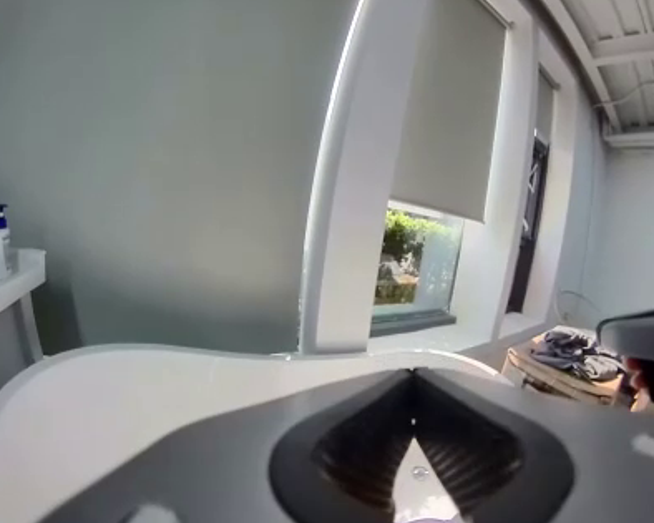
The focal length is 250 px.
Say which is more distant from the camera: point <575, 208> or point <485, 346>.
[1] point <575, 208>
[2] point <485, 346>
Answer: [1]
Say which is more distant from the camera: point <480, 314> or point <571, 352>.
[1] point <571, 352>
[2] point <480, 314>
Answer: [2]
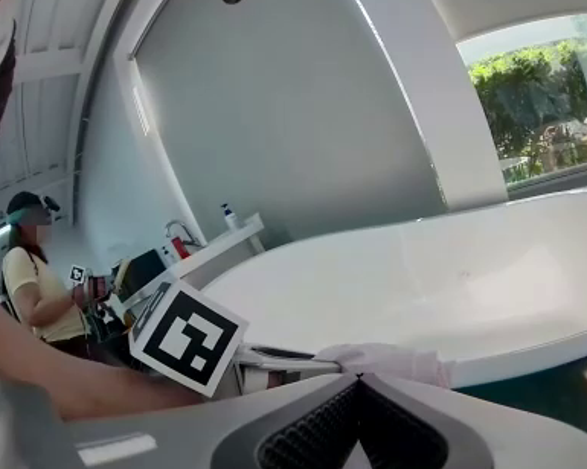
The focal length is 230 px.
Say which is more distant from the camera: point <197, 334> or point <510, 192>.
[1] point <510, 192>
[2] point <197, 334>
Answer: [1]
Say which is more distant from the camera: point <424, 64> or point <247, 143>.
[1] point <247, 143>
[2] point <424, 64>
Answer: [1]
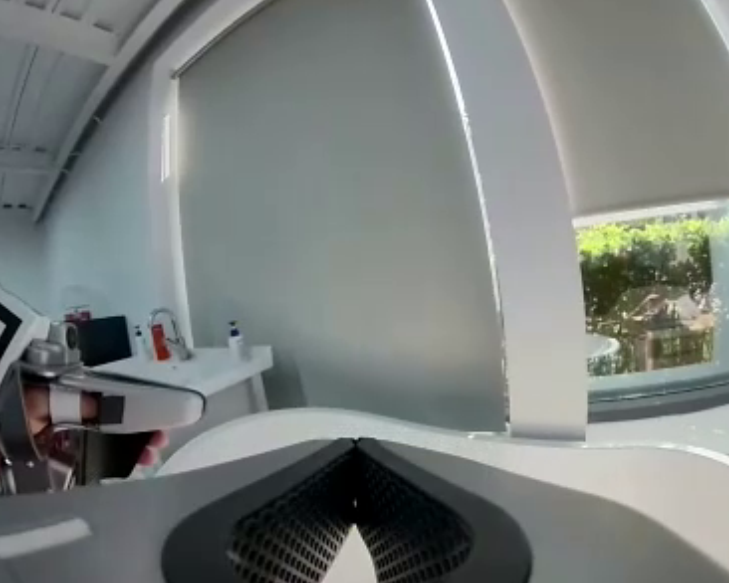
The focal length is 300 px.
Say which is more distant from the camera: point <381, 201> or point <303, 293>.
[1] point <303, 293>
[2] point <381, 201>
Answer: [1]
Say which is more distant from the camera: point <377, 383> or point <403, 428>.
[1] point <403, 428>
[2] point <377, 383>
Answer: [2]
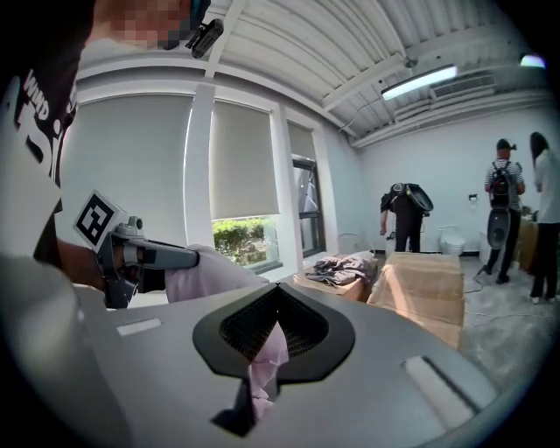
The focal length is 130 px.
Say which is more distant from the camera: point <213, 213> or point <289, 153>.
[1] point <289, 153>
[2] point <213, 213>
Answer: [1]
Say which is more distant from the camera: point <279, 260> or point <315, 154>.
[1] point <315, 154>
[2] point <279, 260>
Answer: [1]
